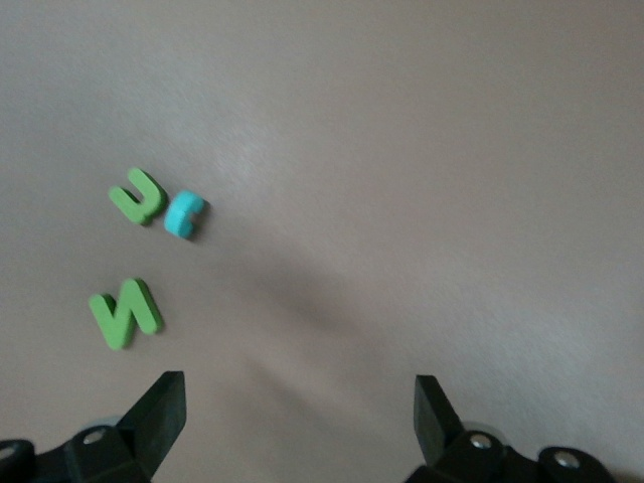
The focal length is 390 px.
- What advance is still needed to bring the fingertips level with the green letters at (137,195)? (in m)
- The green letters at (137,195) is 0.060 m ahead.
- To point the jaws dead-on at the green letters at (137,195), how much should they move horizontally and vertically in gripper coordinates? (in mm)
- Aligning the claw with the green letters at (137,195) in the gripper's frame takes 94 mm to the left and 85 mm up.
